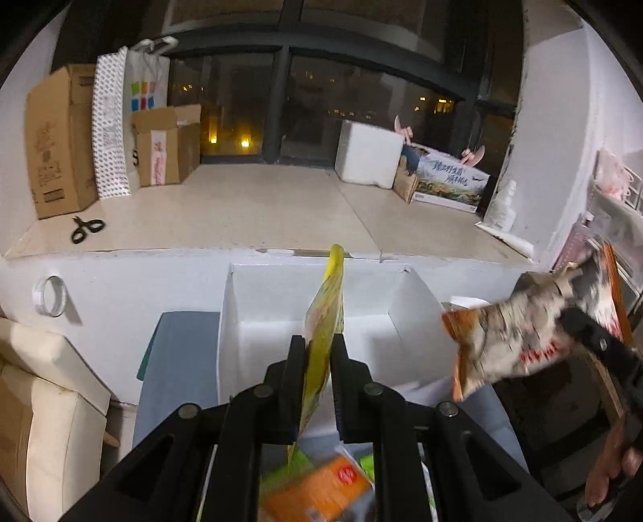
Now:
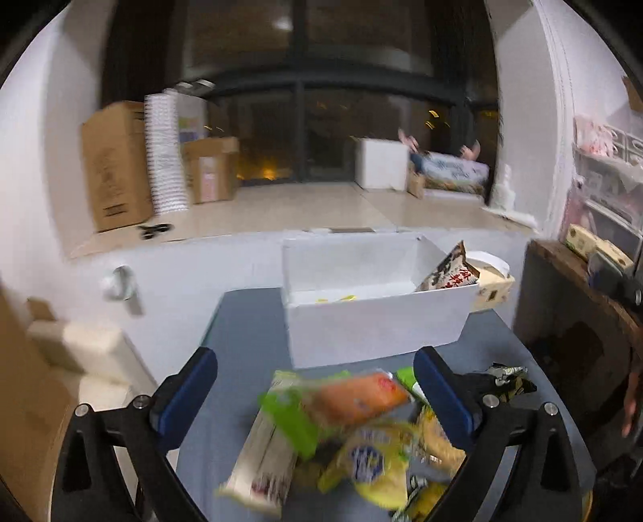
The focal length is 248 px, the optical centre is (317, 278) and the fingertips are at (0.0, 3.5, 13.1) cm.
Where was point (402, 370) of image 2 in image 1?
[365, 459]
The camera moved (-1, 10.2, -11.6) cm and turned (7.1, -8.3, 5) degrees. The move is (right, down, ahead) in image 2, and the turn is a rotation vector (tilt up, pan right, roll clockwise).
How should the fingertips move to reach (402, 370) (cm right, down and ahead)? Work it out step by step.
Same point in image 1: (365, 459)
Lens distortion: too large to triangulate
Depth ≈ 30.4 cm
Right of the camera ≈ 11.6 cm
Down from the camera ≈ 12.5 cm
From the fingertips = (right, down, depth) − fingertips = (11.6, 12.5, 30.4) − (0.0, 3.5, 13.1) = (11.6, 9.0, 17.3) cm
If I closed now, would that point be between the fingertips? no
